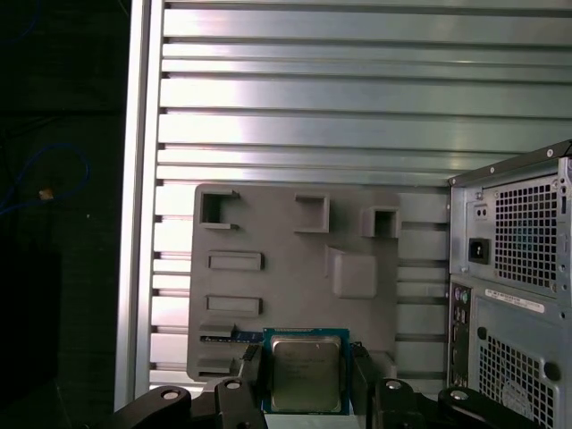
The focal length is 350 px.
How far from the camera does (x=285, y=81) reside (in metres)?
0.387

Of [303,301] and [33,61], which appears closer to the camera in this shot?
[303,301]

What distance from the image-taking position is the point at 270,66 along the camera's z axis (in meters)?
0.388

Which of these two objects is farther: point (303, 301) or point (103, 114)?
point (103, 114)

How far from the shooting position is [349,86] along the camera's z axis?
386 millimetres

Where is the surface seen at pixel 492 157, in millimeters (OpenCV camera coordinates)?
(223, -66, 380)

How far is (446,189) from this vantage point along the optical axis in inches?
14.98

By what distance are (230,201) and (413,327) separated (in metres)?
0.238

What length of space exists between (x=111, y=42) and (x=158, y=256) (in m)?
1.202

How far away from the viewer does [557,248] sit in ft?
0.722

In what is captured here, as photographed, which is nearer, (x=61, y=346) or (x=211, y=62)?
(x=211, y=62)

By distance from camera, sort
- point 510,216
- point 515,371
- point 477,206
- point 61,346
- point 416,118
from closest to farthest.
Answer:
point 515,371 → point 510,216 → point 477,206 → point 416,118 → point 61,346

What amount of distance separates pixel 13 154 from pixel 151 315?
1.238m

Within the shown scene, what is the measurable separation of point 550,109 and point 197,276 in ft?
1.388

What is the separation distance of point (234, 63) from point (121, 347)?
335 millimetres

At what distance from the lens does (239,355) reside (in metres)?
0.370

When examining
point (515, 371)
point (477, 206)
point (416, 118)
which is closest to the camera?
point (515, 371)

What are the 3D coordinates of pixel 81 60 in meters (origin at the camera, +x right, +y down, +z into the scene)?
(-0.735, -0.569, 1.255)

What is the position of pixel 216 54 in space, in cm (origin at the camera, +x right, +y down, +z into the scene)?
(-7.7, -18.3, 39.0)

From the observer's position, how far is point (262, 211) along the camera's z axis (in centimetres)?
37.6

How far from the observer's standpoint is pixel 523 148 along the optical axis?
38.1cm

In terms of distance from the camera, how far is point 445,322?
37.6 cm

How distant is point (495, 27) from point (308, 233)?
0.307 m
